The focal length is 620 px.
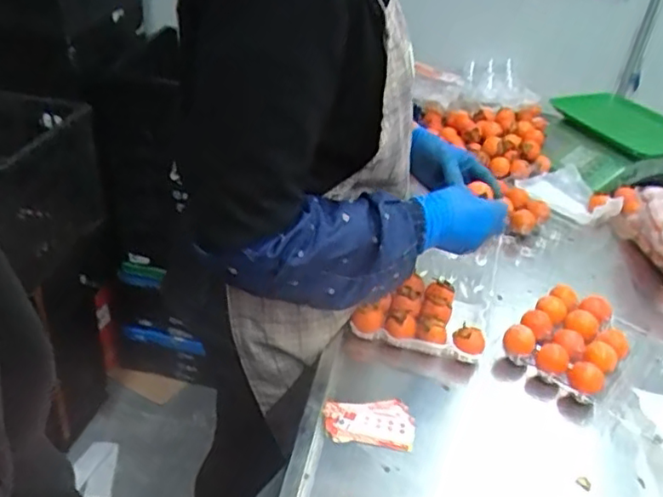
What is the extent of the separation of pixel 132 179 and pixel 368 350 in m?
0.840

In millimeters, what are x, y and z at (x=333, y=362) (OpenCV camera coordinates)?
(2, 148, 803)

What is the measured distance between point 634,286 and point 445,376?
45.6cm

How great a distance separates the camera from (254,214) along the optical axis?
600 mm

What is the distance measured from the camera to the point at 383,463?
687mm

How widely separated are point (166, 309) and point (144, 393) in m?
0.289

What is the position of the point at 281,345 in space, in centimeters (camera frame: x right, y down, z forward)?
(-6.3, 12.0, 77.5)

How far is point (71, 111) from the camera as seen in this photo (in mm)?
1344

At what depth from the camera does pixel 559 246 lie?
43.94 inches

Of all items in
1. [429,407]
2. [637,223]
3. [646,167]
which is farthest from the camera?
[646,167]

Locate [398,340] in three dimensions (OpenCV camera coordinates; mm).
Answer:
(90, 124, 833)

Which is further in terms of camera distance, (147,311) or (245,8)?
(147,311)

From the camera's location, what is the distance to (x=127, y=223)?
5.000 feet

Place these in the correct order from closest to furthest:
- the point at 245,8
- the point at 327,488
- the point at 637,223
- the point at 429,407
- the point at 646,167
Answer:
1. the point at 245,8
2. the point at 327,488
3. the point at 429,407
4. the point at 637,223
5. the point at 646,167

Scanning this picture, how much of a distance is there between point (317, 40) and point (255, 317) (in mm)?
349

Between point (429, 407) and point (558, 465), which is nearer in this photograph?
point (558, 465)

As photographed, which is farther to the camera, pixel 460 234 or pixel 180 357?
pixel 180 357

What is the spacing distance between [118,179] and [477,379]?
38.39 inches

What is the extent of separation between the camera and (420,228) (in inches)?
28.05

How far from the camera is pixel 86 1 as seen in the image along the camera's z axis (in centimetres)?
135.8

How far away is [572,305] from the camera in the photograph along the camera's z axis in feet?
2.906

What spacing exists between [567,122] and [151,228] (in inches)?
38.76

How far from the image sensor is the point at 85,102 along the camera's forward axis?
1.344 meters
